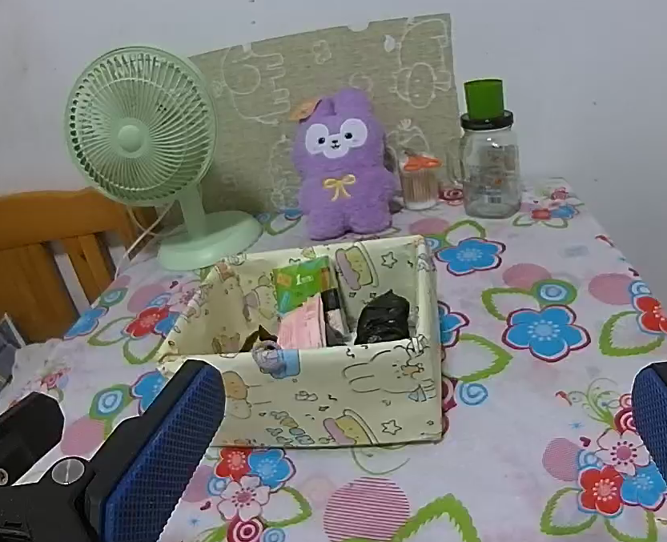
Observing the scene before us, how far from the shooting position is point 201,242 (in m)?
0.728

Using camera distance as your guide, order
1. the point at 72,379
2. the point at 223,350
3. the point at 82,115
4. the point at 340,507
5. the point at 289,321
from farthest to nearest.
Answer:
the point at 82,115 → the point at 72,379 → the point at 223,350 → the point at 289,321 → the point at 340,507

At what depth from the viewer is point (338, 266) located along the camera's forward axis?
1.468 ft

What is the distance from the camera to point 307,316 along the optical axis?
383 millimetres

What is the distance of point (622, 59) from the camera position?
635mm

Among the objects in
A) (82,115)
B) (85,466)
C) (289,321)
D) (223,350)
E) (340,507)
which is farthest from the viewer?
(82,115)

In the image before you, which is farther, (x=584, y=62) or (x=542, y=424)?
(x=584, y=62)

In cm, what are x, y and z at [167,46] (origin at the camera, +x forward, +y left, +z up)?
(73.1, 29.1, 35.9)

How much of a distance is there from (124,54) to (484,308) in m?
0.517

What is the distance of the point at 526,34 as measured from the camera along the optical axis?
25.46 inches

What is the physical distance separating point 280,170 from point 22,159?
0.576m

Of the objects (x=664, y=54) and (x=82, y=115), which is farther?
(x=664, y=54)

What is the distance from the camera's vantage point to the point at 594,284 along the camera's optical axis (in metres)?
0.465

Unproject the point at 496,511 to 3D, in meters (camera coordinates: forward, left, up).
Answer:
(0.280, -0.097, -0.159)

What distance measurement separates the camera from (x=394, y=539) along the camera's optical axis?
282mm

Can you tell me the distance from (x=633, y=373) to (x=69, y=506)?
0.402 m

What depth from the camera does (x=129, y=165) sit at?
1.940 ft

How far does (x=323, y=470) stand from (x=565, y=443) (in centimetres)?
17.6

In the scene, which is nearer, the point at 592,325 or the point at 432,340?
the point at 432,340

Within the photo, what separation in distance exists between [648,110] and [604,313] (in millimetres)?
473

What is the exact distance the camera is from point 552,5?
61.6cm

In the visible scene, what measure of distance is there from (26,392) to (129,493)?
0.551m

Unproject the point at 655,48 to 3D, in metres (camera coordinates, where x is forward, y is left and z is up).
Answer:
(0.613, -0.511, 0.359)
